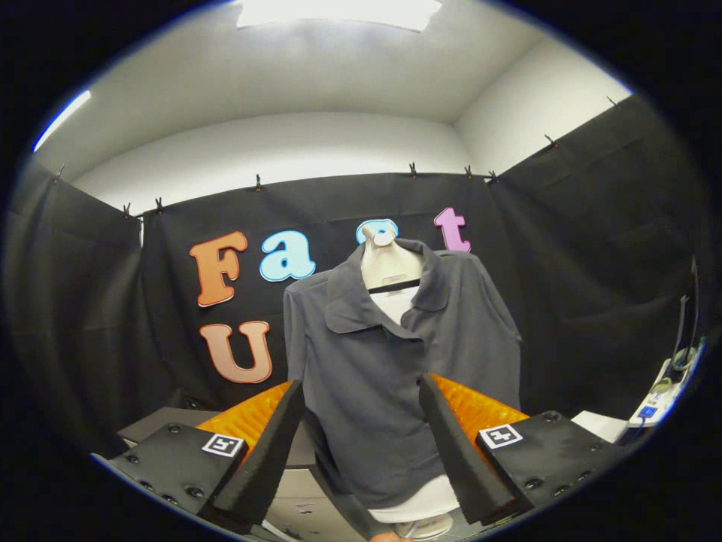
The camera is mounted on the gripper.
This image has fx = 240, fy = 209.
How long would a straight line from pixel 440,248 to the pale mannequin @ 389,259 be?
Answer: 75.6 cm.
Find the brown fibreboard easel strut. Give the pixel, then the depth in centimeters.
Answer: No brown fibreboard easel strut in view, so I can't say.
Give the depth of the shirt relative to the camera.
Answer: 37.5 cm.
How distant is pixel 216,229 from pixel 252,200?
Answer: 24.2 cm.
